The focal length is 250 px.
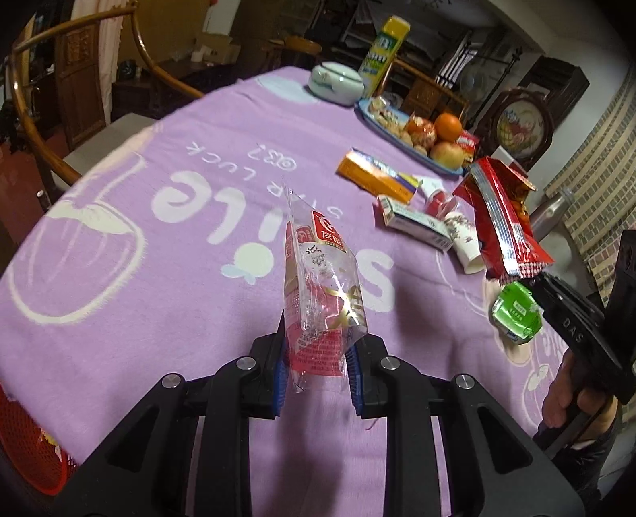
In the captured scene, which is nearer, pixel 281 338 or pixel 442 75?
pixel 281 338

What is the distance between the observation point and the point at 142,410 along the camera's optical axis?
4.9 centimetres

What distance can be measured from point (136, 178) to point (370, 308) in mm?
248

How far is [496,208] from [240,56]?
2294 mm

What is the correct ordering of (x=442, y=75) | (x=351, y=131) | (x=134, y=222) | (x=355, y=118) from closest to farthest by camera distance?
(x=134, y=222) < (x=351, y=131) < (x=355, y=118) < (x=442, y=75)

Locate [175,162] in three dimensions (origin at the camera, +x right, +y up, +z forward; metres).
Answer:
(-0.148, 0.099, 0.213)

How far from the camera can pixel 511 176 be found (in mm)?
148

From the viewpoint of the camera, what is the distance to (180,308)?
5.75 inches

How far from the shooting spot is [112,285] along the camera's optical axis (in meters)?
0.129

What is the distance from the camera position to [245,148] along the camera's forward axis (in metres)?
0.270

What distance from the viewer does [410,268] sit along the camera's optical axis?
10.02 inches

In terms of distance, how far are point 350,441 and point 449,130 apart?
59.6cm

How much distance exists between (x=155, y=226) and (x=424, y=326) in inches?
10.04

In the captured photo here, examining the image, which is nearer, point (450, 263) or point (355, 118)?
point (450, 263)

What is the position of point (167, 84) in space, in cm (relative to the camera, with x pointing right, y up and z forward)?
(-53.1, 60.6, 58.8)

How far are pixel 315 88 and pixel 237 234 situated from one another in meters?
0.473

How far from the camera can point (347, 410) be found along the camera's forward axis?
0.148 meters

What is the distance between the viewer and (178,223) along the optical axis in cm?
18.1

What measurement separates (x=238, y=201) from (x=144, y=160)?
118mm

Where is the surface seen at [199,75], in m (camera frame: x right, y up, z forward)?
(-0.879, 1.343, 1.299)

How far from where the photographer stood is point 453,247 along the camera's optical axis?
317mm

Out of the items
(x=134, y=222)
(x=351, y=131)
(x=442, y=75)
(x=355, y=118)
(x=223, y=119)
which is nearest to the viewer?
(x=134, y=222)

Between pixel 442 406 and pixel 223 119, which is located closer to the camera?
pixel 442 406
